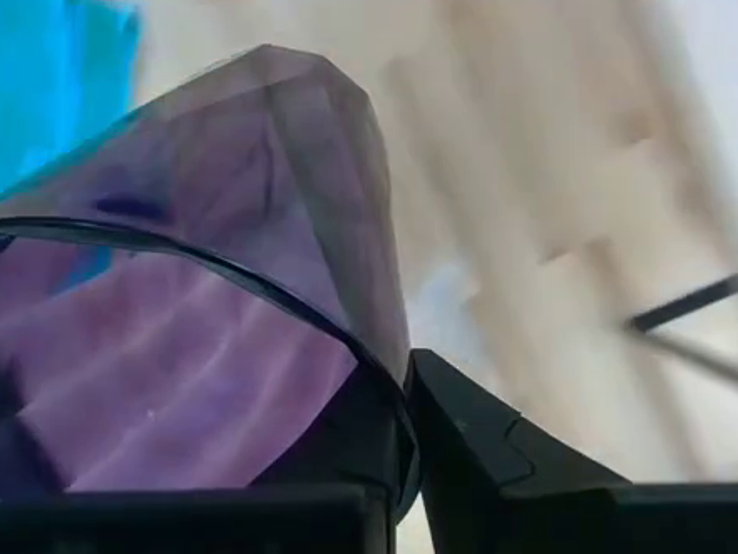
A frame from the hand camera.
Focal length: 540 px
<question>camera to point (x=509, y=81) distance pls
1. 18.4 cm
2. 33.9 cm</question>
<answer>2</answer>
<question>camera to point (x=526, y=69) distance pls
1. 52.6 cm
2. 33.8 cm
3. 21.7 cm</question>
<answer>2</answer>
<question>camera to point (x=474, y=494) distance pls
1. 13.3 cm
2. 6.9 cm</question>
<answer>2</answer>
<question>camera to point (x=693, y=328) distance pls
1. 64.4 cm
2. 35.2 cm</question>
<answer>2</answer>
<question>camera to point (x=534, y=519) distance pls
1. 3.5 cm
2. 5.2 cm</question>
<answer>2</answer>
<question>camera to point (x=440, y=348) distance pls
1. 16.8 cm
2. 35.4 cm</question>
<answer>2</answer>
